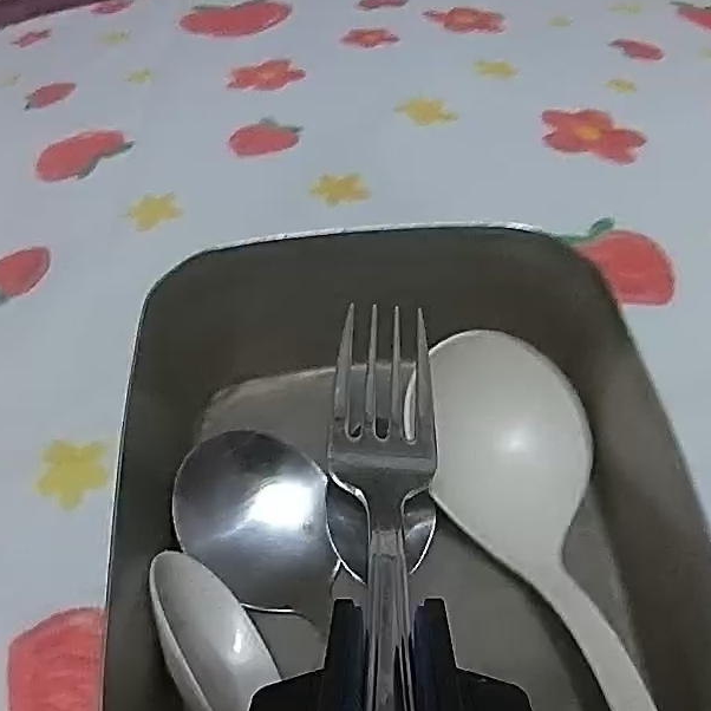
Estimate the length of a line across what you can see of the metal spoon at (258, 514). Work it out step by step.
Real size ≈ 5.0 cm
Edges: (190, 453), (332, 580)
Size in the image = sqrt((332 - 190)^2 + (580 - 453)^2) = 191 px
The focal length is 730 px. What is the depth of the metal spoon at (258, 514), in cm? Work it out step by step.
Distance from the camera = focal length * real size / size in the image = 730 * 5.0 / 191 = 19.1 cm
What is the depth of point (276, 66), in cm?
38.5
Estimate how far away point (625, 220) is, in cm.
29.1
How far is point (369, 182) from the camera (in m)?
0.30
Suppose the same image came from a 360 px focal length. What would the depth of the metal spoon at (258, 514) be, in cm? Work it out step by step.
Distance from the camera = focal length * real size / size in the image = 360 * 5.0 / 191 = 9.4 cm
